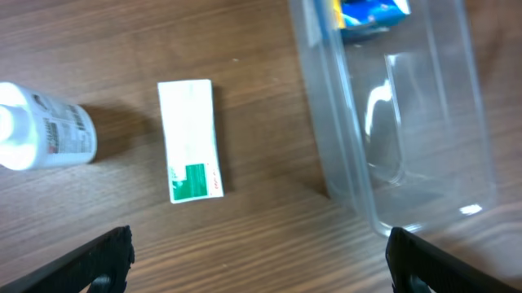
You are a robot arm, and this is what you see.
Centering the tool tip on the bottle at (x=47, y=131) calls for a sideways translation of 15.4 cm left.
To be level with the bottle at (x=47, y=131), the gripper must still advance 10.3 cm.
